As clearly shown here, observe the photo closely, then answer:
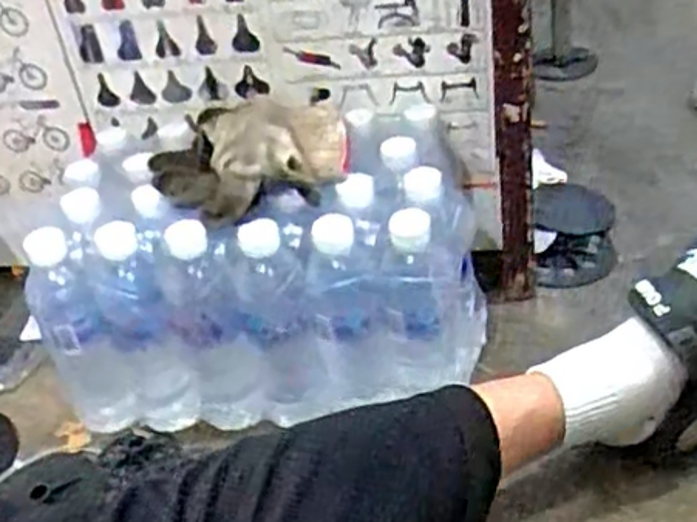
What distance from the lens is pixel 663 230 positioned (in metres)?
1.019

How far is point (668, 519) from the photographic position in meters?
0.731

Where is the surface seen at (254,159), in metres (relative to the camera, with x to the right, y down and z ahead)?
(-0.075, -0.081, 0.742)

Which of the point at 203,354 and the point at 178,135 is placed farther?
the point at 178,135

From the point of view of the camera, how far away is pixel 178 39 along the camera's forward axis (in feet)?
2.940

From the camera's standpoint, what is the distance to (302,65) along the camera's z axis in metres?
0.896

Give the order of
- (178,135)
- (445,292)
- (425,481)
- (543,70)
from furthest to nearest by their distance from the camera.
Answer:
(543,70)
(178,135)
(445,292)
(425,481)

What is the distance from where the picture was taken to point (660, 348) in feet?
2.277

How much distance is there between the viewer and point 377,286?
768 mm

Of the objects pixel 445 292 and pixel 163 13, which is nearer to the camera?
pixel 445 292

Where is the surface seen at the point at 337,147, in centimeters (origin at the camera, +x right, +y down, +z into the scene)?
(-0.9, -10.0, 81.2)

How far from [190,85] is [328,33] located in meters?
0.156

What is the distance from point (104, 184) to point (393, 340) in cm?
30.4

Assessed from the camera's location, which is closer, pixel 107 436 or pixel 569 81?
pixel 107 436

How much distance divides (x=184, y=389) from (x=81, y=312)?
4.60 inches

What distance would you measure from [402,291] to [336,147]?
14.5 cm

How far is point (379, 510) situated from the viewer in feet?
1.976

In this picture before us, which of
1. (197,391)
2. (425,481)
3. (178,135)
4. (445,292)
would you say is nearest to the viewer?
(425,481)

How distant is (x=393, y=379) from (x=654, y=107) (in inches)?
26.72

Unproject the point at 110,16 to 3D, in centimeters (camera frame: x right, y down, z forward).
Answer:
(-22.6, -23.3, 88.6)

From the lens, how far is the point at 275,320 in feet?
2.568

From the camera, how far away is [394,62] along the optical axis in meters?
0.881

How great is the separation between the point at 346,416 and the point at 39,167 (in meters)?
0.539
